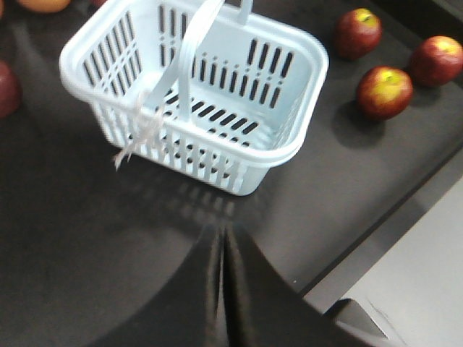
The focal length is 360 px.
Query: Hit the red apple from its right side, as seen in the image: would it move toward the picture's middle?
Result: yes
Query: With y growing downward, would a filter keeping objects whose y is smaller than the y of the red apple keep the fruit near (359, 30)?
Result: yes
